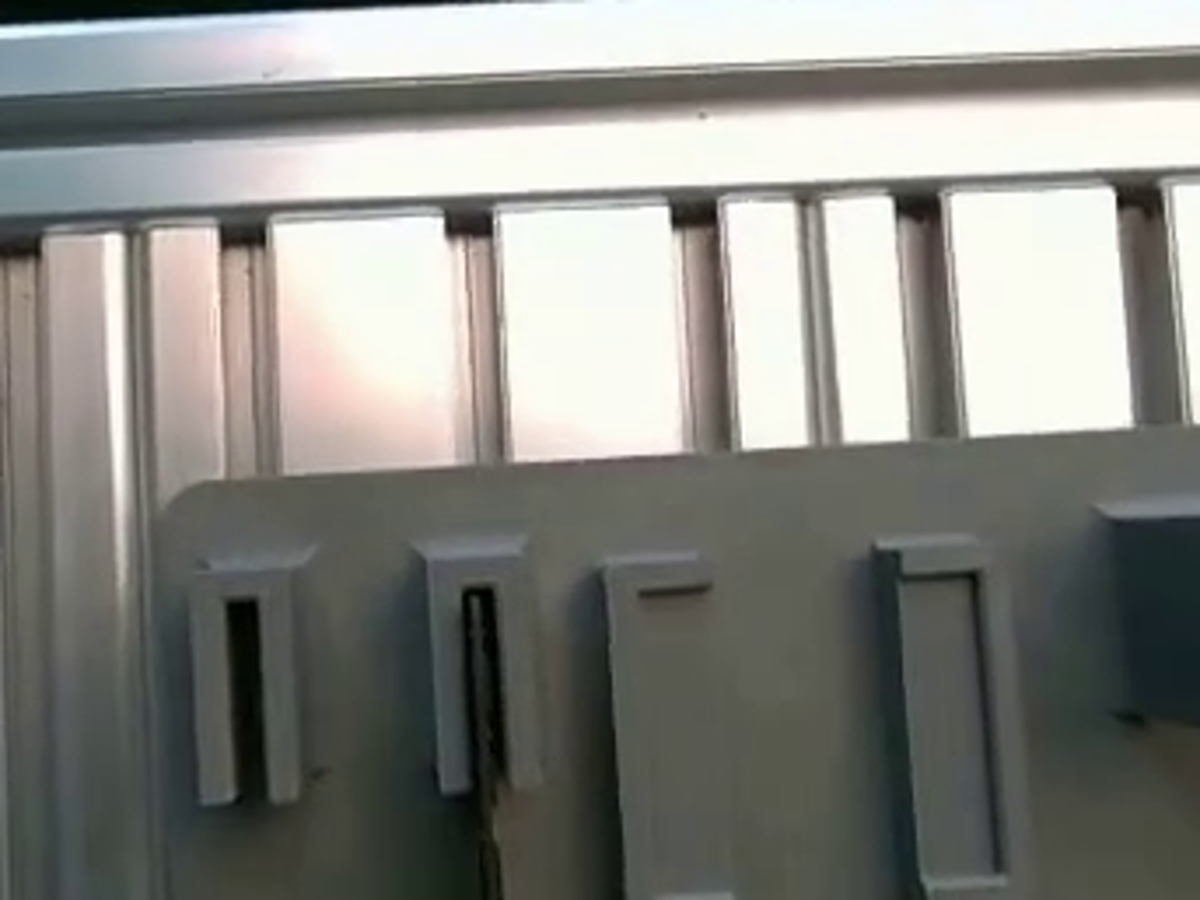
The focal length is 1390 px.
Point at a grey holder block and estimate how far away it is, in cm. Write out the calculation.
Pixel: (942, 593)
Opposite edges: (888, 730), (1021, 718)
Apparent span = sqrt((1021 - 888)^2 + (730 - 718)^2) = 134 px
True span: about 2.0 cm
Depth = focal length * true span / apparent span = 1390 * 2.0 / 134 = 20.7 cm
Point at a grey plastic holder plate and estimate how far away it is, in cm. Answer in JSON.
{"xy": [841, 768], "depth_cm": 23.1}
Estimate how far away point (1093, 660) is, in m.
0.233
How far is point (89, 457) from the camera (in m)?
0.240
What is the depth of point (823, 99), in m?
0.246
